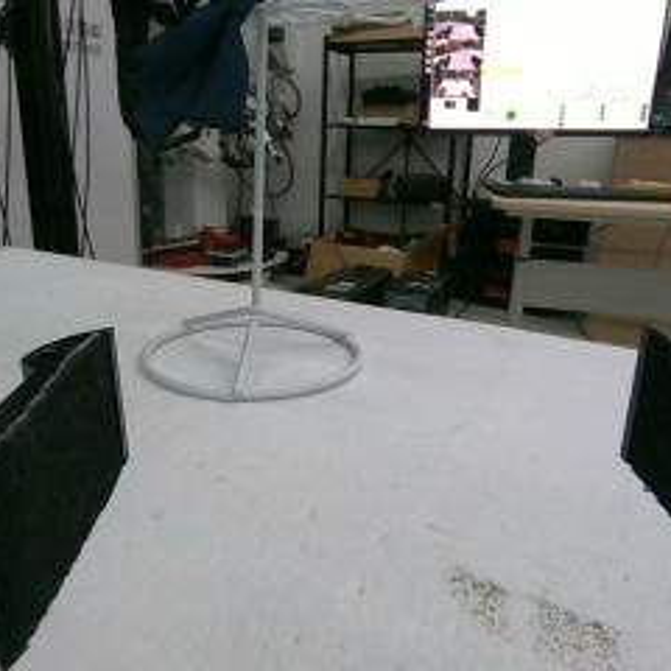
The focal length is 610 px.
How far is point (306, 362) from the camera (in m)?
0.379
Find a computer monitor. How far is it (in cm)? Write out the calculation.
Location: (535, 62)
Opposite edges: (423, 67), (655, 67)
Apparent size = 655 − 423 = 232 px
Real size ≈ 58.3 cm
Distance from the camera = focal length × real size ÷ apparent size = 610 × 58.3 ÷ 232 = 153.3 cm
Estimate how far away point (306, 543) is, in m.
0.211
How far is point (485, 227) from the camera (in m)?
2.721
